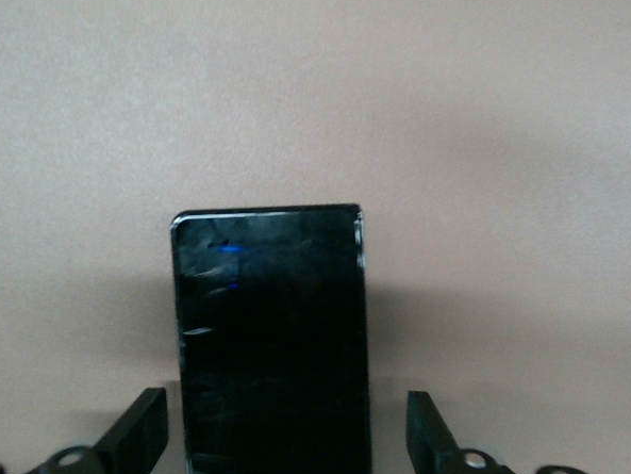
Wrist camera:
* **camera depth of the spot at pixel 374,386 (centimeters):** 16.9
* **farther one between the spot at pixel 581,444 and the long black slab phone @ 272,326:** spot at pixel 581,444
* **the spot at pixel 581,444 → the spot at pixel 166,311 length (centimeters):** 19.8
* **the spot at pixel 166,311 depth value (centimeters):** 15.4
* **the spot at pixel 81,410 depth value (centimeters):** 15.1
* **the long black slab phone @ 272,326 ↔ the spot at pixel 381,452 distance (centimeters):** 7.6
